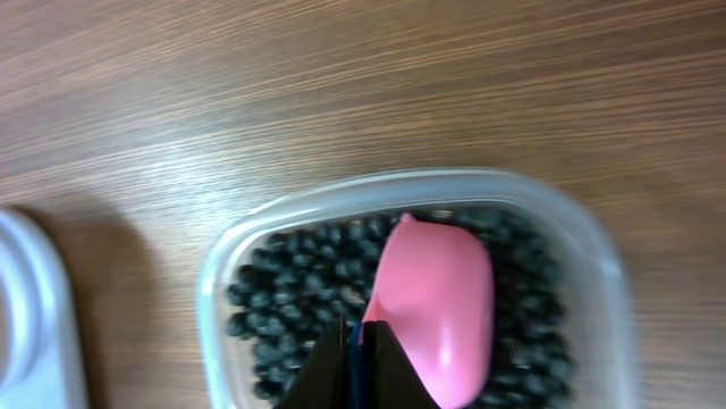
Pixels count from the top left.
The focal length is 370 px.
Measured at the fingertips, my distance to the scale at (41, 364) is 28.9 cm.
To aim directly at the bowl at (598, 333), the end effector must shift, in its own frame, down.
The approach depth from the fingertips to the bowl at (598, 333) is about 6.5 cm.
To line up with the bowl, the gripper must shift right.
